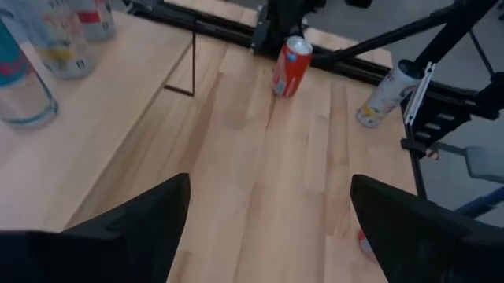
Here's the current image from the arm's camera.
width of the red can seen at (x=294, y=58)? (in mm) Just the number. 61
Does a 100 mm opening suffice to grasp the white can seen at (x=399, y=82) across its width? Yep.
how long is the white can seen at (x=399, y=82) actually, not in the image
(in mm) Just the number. 156
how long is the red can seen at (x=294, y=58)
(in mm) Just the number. 130
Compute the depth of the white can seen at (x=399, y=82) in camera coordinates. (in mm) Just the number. 488
